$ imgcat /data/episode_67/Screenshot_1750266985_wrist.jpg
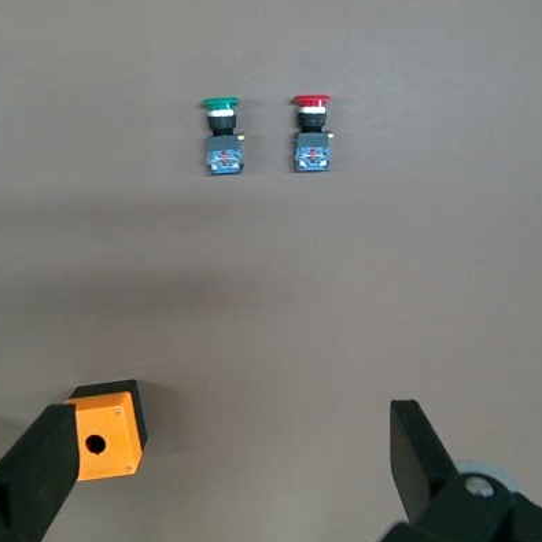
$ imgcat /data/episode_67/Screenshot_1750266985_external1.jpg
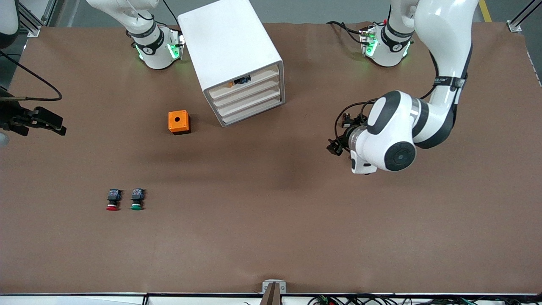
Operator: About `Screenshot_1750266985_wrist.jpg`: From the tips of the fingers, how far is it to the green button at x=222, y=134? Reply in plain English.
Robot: 41.6 cm.
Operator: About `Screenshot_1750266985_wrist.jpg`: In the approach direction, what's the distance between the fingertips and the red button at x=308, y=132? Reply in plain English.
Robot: Approximately 40.1 cm.
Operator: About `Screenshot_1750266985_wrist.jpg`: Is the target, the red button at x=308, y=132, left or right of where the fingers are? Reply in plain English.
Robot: I'm going with right.
